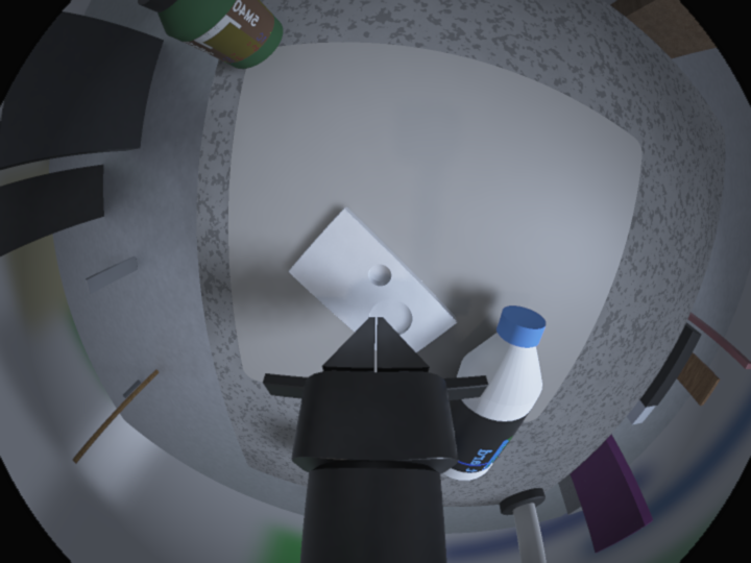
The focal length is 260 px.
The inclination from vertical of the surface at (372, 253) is 90 degrees.
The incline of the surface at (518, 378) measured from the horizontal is 31 degrees.
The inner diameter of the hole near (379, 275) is 0.6 inches.
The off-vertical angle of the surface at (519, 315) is 0 degrees.
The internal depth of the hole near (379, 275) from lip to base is 0.3 inches.
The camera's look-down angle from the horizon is 67 degrees.
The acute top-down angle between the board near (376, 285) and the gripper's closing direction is 44 degrees.
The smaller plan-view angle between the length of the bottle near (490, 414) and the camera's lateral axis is 86 degrees.
